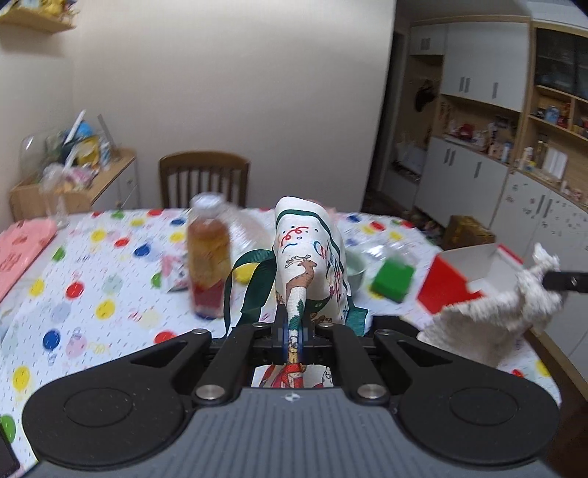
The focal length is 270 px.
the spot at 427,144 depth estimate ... 2561 mm
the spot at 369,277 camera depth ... 557 mm
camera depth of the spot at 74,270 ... 439 mm
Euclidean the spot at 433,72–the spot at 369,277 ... 3249 mm
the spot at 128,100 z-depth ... 992 mm
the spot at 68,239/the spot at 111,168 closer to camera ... the spot at 68,239
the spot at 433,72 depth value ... 2486 mm
